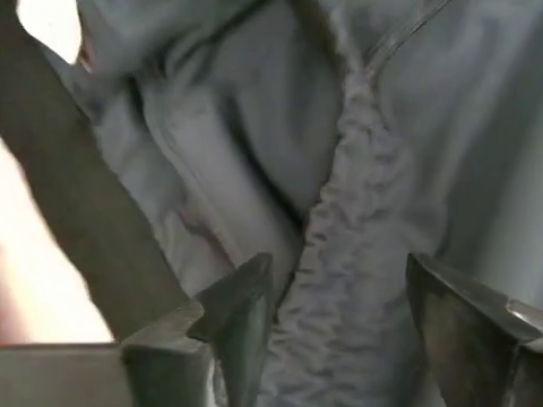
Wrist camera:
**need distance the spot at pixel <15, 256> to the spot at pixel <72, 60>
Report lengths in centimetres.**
10.1

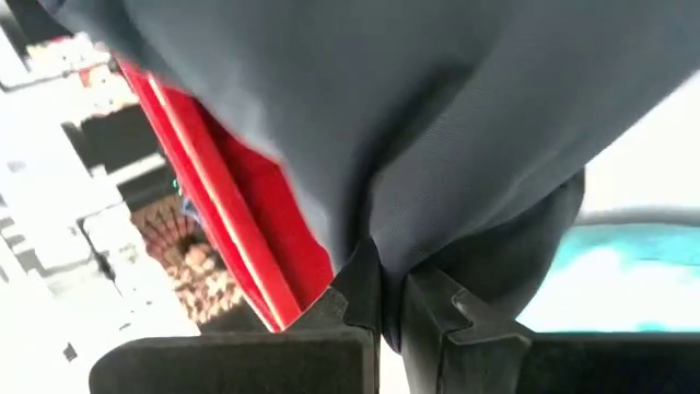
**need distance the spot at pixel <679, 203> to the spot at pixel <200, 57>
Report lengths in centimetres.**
26.4

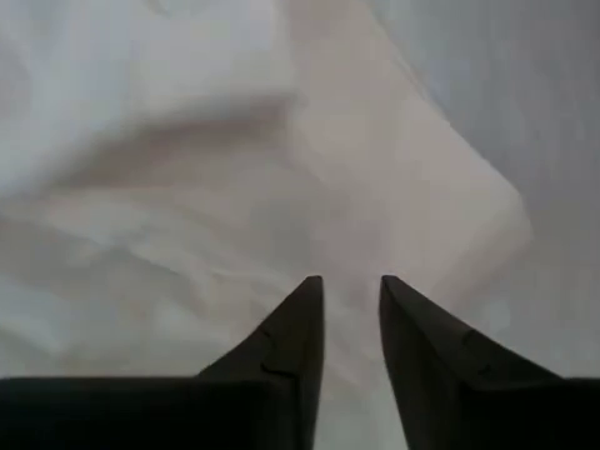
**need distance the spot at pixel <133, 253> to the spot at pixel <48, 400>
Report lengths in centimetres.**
10.5

